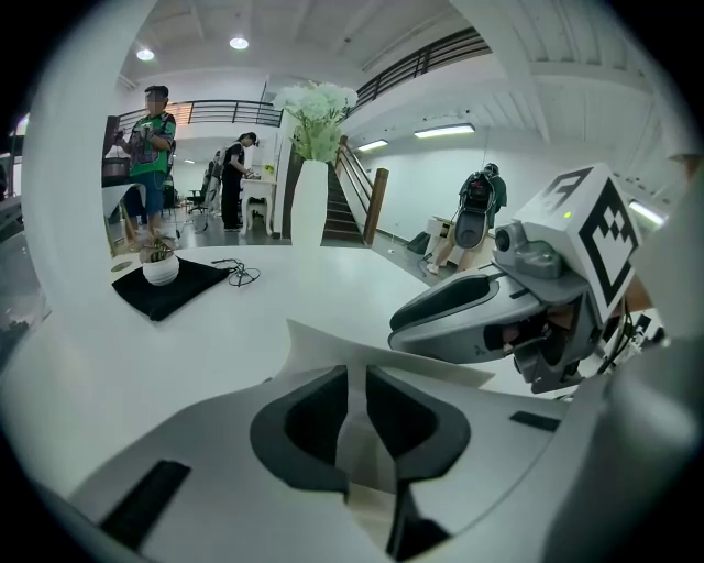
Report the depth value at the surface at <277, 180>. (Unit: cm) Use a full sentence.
The surface at <277, 180> is at a depth of 177.9 centimeters.
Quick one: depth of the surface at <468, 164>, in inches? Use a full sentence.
The surface at <468, 164> sits 84.2 inches from the camera.
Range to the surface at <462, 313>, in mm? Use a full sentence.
The camera is separated from the surface at <462, 313> by 94 millimeters.
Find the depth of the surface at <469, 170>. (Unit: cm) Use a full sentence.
From the viewpoint of this photo, the surface at <469, 170> is 215.4 centimeters away.
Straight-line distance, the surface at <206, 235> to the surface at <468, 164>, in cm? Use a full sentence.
A string stretched from the surface at <206, 235> to the surface at <468, 164> would measure 426.9 centimeters.
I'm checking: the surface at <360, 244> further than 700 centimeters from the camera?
No.
